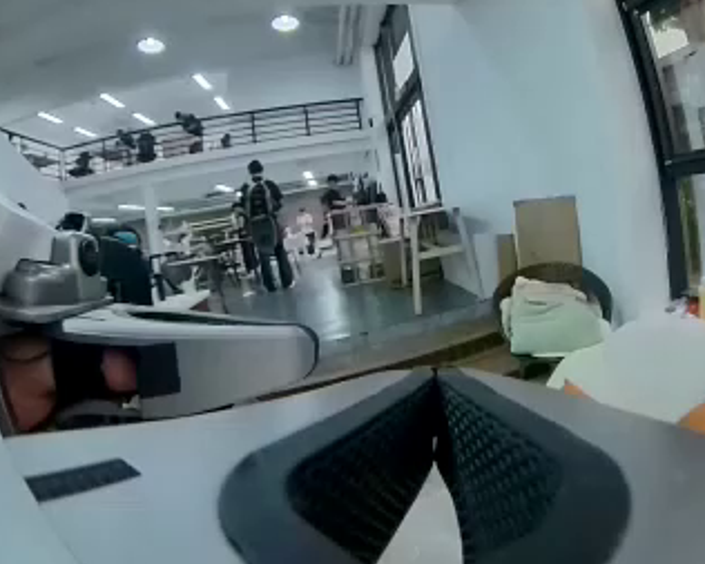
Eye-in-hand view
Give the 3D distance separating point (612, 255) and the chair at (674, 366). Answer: approx. 0.61 m
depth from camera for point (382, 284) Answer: approx. 3.68 m
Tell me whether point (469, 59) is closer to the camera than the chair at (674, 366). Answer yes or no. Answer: no
